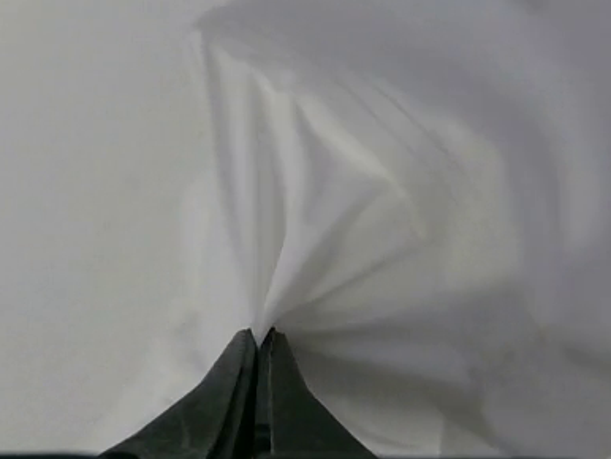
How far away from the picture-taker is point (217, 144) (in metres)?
0.24

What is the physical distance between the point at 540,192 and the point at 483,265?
0.03 metres

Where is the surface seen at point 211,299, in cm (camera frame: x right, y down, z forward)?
(-4.1, 3.0, 26.4)

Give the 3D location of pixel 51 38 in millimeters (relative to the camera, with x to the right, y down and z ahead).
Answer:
(-121, -90, 295)

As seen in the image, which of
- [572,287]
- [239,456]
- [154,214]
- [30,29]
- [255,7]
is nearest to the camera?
[239,456]

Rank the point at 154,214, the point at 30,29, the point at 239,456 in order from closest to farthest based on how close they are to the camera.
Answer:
the point at 239,456 → the point at 154,214 → the point at 30,29

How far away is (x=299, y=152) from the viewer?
0.18 meters

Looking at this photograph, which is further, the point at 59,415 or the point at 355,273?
the point at 59,415

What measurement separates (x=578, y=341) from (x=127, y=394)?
20.7 centimetres

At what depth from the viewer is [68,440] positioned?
32.3 centimetres

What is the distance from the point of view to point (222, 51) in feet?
0.75

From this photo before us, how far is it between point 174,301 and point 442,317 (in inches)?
5.53

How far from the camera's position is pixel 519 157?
0.609ft

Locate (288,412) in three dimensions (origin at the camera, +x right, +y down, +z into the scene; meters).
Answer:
(-0.003, 0.027, 0.091)

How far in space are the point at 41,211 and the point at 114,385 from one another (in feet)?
0.31

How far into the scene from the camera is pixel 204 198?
26.0cm

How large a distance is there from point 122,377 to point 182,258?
0.243ft

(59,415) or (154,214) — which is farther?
(59,415)

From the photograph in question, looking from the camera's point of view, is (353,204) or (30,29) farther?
(30,29)

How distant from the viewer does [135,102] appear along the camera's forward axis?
0.899ft

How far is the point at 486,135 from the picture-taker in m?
0.19

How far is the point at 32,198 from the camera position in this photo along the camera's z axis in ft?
1.03

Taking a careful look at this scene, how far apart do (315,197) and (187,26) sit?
0.12 m
